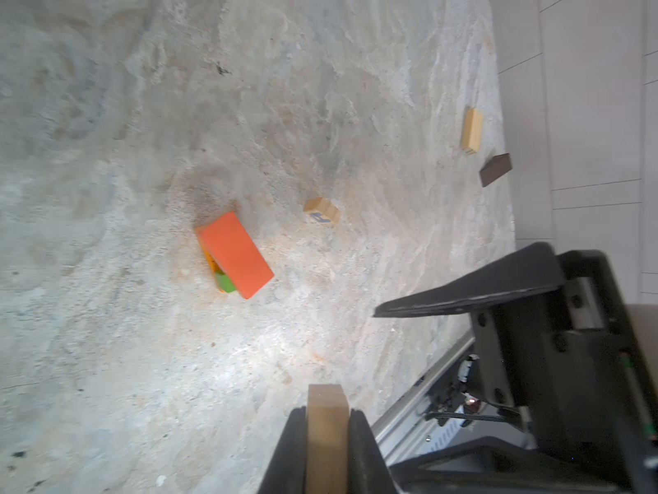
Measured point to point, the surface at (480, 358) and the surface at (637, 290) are 631 mm apart.
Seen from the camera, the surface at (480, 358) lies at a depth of 169 mm.
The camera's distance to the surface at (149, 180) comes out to 229 mm.
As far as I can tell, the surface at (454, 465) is 128 mm from the camera.
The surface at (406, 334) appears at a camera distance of 416 mm.
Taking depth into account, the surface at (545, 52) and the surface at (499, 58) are 79 mm apart.
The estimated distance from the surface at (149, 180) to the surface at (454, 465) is 275 mm.
